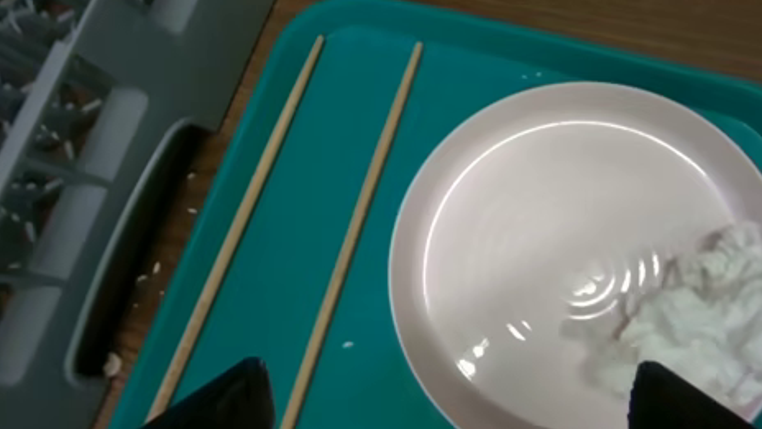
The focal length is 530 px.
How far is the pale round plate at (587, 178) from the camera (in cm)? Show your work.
Real span ≈ 18.5 cm
Edge pixels: (446, 416), (708, 121)
Span in pixels = √((708 - 446)² + (416 - 121)²) = 395 px
Distance from the camera = focal length × real span / span in pixels = 530 × 18.5 / 395 = 24.8 cm
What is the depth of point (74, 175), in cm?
25.9
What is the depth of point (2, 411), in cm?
24.9
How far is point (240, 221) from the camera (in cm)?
30.4
